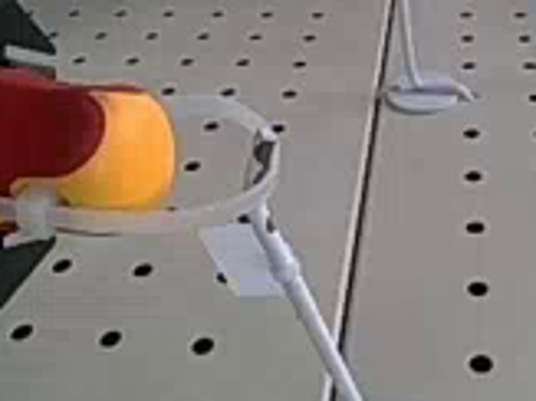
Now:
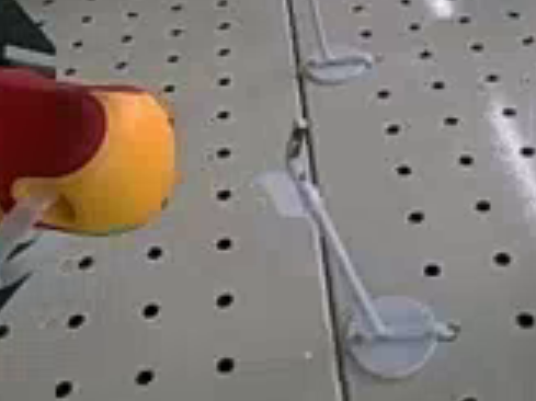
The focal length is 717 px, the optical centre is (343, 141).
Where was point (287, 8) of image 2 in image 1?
[387, 29]
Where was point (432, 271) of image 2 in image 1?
[482, 365]
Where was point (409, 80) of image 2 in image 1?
[508, 123]
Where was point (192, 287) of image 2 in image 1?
[171, 321]
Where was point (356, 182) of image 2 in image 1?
[412, 231]
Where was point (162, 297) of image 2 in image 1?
[132, 326]
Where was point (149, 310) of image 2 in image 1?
[113, 339]
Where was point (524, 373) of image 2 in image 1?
out of view
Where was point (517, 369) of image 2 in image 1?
out of view
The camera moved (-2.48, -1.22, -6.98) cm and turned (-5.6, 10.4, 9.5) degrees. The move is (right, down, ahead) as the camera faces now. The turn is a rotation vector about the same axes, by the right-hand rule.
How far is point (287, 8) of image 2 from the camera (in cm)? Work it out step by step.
In image 1: (387, 29)
Lens distortion: small
With the camera's turn undone = (387, 29) rotated by (5.6, -10.4, -9.5) degrees = (231, -40)
Parallax in x = 231 − 287 = -56 px
Pixels from centre = 231 − 343 = -112 px
Depth = (focal length × move right − pixels from centre × move ahead) ÷ parallax = (717 × (-2.48) − (-112) × (-6.98)) ÷ (-56) = (-1778.16 − 781.76) ÷ (-56) = -2559.92 ÷ (-56) = 45.7 cm
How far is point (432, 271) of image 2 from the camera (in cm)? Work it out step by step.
In image 1: (482, 365)
Lens distortion: small
With the camera's turn undone = (482, 365) rotated by (5.6, -10.4, -9.5) degrees = (377, 272)
Parallax in x = 377 − 432 = -55 px
Pixels from centre = 377 − 343 = 34 px
Depth = (focal length × move right − pixels from centre × move ahead) ÷ parallax = (717 × (-2.48) − 34 × (-6.98)) ÷ (-55) = (-1778.16 − (-237.32)) ÷ (-55) = -1540.84 ÷ (-55) = 28.0 cm
